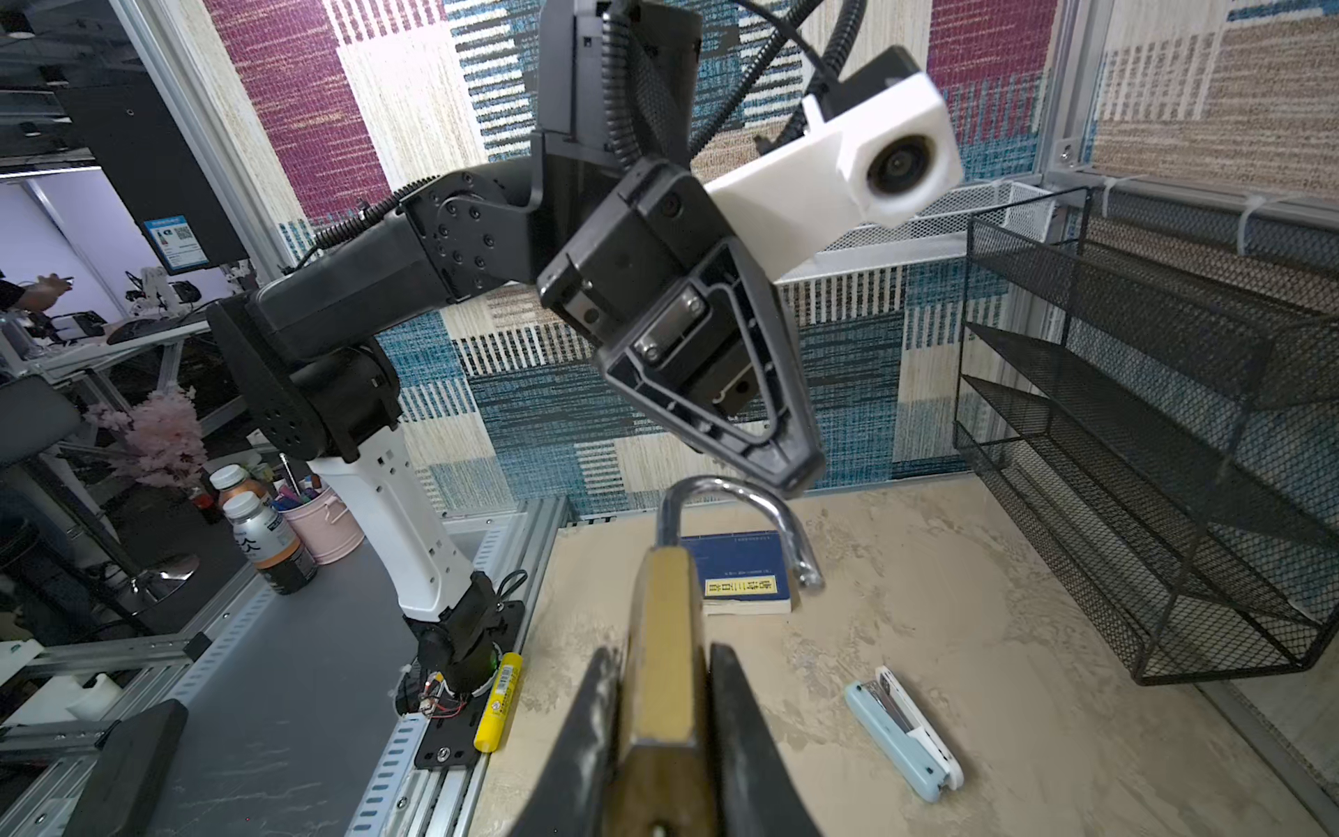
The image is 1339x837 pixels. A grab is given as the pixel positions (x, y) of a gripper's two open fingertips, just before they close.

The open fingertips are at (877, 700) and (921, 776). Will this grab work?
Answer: No

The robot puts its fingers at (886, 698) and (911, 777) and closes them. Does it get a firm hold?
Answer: No

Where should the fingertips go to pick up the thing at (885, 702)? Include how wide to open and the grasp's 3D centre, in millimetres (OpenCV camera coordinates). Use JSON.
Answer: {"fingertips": [[856, 748], [928, 709]], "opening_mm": 83, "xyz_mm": [223, 285, 454]}

